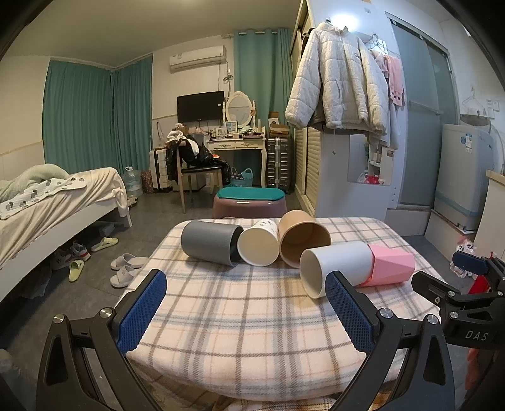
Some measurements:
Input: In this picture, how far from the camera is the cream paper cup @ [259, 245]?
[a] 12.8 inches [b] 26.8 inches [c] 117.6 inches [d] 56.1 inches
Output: a
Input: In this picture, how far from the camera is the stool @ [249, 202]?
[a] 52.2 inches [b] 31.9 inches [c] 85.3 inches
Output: b
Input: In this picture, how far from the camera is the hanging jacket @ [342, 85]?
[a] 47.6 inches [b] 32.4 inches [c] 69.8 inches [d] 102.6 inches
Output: b
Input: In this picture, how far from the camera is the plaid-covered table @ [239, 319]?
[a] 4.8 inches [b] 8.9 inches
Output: b
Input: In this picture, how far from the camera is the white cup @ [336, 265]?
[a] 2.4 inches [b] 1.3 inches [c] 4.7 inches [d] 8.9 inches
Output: d
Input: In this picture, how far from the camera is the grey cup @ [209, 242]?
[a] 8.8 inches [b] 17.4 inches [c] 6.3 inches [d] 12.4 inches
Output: d
